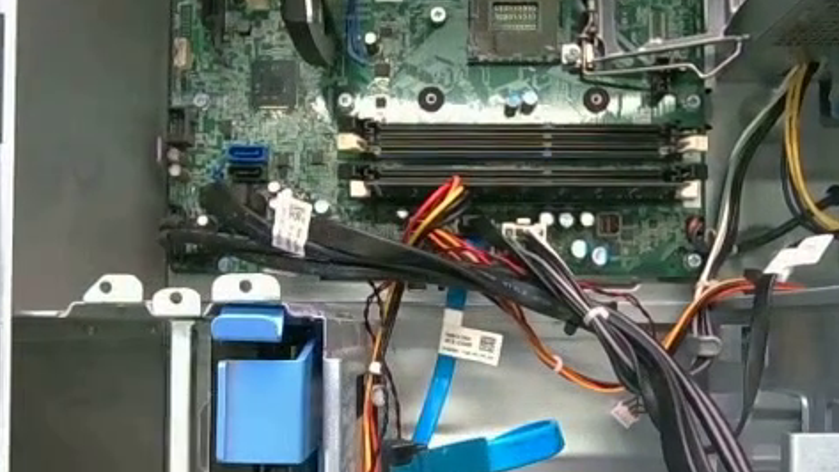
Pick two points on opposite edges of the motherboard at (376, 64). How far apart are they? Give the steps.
True size ≈ 24.3 cm
Endpoints: (172, 54), (707, 82)
Size in the image = √((707 − 172)² + (82 − 54)²) = 536 px
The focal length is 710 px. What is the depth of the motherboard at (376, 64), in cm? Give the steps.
Distance from the camera = focal length × true size / size in the image = 710 × 24.3 / 536 = 32.2 cm
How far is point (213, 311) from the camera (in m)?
0.182
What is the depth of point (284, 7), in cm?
25.6
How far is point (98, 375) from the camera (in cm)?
26.3
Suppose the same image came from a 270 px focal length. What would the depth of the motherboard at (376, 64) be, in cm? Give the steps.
Distance from the camera = focal length × true size / size in the image = 270 × 24.3 / 536 = 12.2 cm
